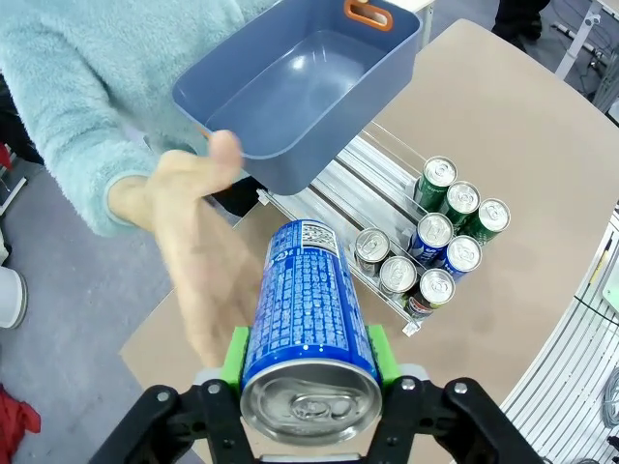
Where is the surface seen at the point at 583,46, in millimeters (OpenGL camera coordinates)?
(2071, 1426, -1759)

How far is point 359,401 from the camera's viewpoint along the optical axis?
0.106m

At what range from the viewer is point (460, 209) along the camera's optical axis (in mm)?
471

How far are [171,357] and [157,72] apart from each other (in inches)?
19.81

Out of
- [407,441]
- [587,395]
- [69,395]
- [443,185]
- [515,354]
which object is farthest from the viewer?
[69,395]

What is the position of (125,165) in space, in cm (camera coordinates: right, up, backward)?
(-19.0, 7.0, -31.7)

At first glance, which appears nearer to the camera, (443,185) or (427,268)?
(443,185)

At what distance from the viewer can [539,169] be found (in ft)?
2.020

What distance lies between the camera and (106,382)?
4.762 ft

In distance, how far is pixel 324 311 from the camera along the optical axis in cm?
12.1

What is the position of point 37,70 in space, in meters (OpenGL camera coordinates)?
(-0.355, 0.213, -0.312)

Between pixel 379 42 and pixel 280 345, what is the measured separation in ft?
1.562

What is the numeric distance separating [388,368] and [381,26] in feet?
1.505

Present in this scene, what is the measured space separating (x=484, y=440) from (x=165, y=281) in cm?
170.9

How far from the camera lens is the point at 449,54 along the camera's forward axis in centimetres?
72.7

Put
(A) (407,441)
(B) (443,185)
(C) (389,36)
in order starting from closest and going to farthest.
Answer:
(A) (407,441) < (C) (389,36) < (B) (443,185)

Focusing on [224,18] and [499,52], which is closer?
[224,18]

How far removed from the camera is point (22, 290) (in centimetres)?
160.5

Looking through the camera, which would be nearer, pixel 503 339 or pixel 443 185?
pixel 443 185

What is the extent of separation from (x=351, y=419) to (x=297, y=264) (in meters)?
0.071

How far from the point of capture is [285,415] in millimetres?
108

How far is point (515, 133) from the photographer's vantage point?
64.5cm
